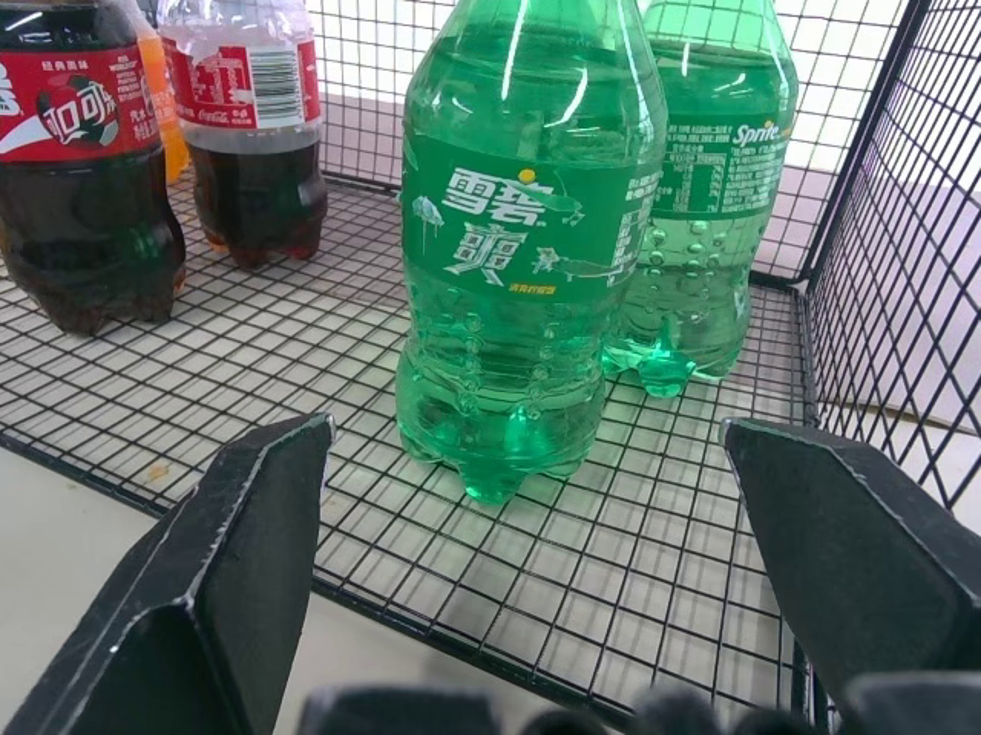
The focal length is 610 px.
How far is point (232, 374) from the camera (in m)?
0.236
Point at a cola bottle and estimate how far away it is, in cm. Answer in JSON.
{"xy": [239, 57], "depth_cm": 24.7}
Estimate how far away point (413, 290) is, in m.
0.161
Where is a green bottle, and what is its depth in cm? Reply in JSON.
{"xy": [537, 115], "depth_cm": 12.6}
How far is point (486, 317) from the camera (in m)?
0.151
